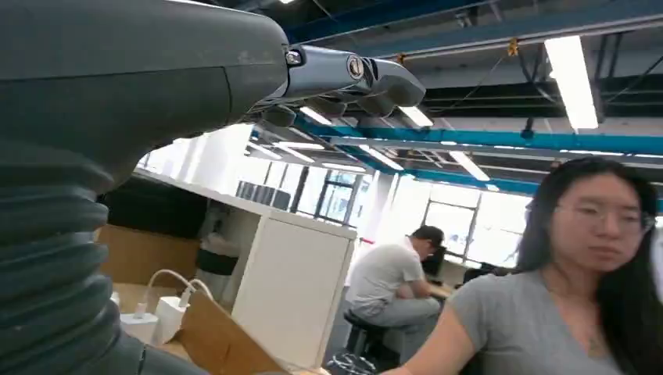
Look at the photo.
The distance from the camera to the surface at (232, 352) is 29.6 centimetres.
